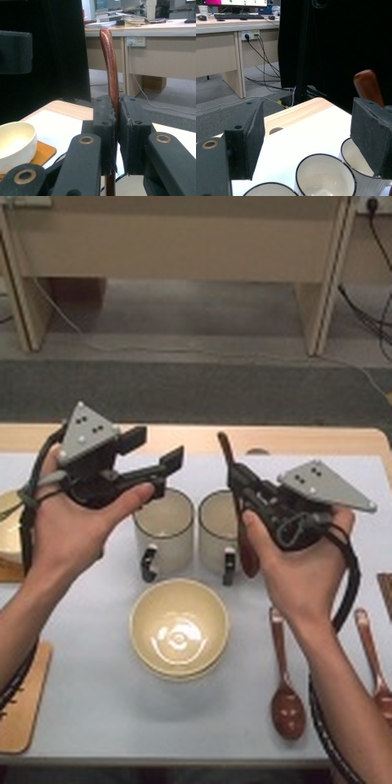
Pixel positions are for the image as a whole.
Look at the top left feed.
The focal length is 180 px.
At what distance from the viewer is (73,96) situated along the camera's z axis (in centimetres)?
177.9

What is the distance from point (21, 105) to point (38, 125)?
97.7cm

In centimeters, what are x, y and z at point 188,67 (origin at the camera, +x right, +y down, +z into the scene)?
(73.0, -24.8, 147.0)

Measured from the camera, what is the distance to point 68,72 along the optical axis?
1662 millimetres

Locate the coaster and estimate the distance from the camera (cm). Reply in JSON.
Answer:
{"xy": [43, 154], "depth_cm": 41.1}

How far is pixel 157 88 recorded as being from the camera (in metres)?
2.101

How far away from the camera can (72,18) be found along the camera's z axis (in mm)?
1403

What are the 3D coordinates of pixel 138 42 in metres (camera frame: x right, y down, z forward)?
(0.349, -0.482, 1.596)

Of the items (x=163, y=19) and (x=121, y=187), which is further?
(x=163, y=19)

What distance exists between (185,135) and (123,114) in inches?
16.79

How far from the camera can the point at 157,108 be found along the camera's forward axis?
1.798m

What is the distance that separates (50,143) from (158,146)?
1.387ft

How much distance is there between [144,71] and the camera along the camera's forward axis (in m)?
1.708

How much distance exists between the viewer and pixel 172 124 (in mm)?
1543

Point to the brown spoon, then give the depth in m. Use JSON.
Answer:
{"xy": [110, 64], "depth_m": 0.084}

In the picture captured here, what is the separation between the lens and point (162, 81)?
2.056m

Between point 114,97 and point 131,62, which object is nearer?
point 114,97

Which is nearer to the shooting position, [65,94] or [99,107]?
[99,107]

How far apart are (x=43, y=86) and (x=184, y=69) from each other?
1201 millimetres
